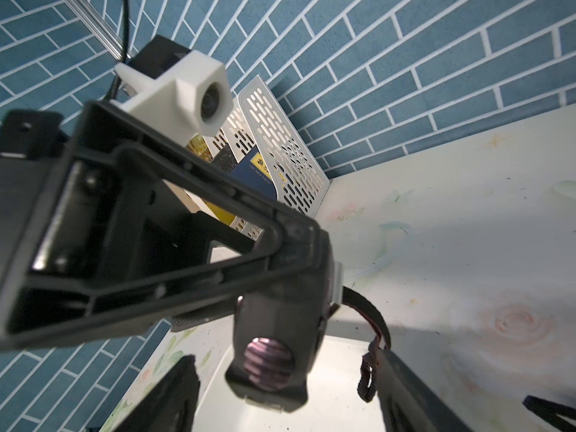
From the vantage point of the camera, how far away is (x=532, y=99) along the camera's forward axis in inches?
14.74

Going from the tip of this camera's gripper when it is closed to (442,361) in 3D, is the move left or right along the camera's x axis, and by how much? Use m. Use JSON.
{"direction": "right", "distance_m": 0.146}

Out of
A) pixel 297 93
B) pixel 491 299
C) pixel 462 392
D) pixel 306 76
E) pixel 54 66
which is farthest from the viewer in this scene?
pixel 54 66

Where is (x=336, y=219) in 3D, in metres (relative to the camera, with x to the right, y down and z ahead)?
(0.096, 0.007, 0.491)

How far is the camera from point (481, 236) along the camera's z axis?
287mm

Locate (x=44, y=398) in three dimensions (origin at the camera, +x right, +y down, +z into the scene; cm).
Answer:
(-53.2, 37.1, 50.0)

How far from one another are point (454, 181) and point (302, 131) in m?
0.341

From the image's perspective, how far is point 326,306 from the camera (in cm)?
9.1

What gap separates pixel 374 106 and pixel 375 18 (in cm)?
13.3

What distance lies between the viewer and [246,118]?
453mm

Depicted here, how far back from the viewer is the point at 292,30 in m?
0.454

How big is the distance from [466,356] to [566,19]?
0.392m

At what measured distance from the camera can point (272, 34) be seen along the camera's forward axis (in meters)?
0.474

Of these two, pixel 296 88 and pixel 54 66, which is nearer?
pixel 296 88

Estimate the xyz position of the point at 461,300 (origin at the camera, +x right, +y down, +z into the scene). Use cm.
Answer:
(17.9, 8.1, 25.4)

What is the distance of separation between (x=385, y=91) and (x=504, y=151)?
20.6cm

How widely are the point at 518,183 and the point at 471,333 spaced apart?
194 millimetres

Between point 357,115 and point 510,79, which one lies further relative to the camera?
point 357,115

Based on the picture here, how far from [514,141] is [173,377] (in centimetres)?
47.2

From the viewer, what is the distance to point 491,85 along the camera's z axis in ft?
1.262

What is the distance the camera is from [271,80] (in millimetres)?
541

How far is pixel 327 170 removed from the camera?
0.650 metres

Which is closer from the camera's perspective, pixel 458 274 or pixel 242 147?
pixel 458 274

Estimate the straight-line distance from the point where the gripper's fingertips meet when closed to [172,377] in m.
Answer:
0.040

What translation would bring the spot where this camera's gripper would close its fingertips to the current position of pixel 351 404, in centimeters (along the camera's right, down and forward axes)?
(6.6, 12.6, 15.1)

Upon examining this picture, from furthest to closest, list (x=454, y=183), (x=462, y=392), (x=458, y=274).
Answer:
(x=454, y=183) > (x=458, y=274) > (x=462, y=392)

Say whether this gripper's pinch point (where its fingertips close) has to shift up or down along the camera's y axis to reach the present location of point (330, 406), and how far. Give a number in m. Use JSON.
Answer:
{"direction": "down", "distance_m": 0.135}
